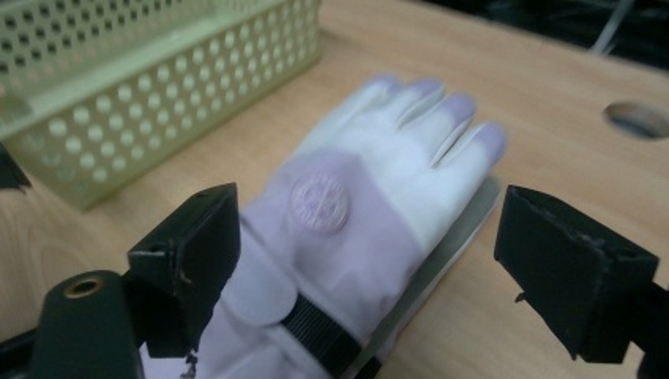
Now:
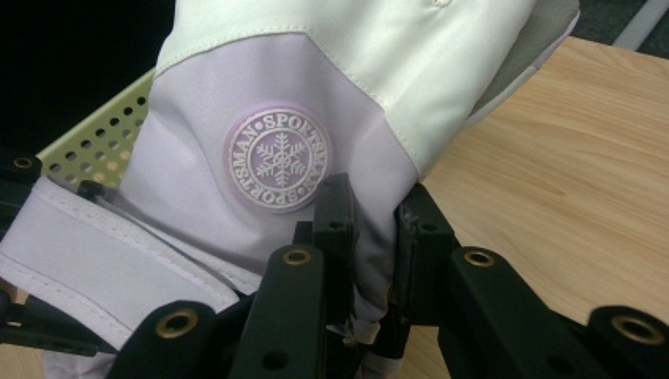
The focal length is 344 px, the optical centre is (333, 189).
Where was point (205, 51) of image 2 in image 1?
moved
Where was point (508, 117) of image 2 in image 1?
[397, 64]
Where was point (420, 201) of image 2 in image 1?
on the gripper
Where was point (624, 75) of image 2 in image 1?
[498, 44]
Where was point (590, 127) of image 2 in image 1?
[462, 75]
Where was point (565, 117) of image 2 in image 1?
[444, 67]
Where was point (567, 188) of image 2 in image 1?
hidden
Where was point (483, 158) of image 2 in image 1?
hidden
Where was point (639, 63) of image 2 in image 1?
[512, 38]
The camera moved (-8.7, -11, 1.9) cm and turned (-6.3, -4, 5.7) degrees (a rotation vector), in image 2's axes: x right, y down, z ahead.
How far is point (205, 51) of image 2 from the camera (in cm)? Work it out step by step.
Match in image 1: it moved, so can't triangulate
Estimated depth: about 8.3 cm
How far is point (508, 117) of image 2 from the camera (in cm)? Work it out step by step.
Match in image 1: (397, 64)
Lens distortion: small
Without the rotation = (397, 64) rotated by (6.3, 4, -5.7) degrees = (410, 9)
Disparity in y = 9 - 117 = -108 px
Pixels from centre = 9 - 189 = -180 px
Depth = (focal length * move down - pixels from centre * move ahead) / disparity = (344 * (-11) - (-180) * 1.9) / (-108) = (-3784 - (-342)) / (-108) = -3442 / (-108) = 31.9 cm
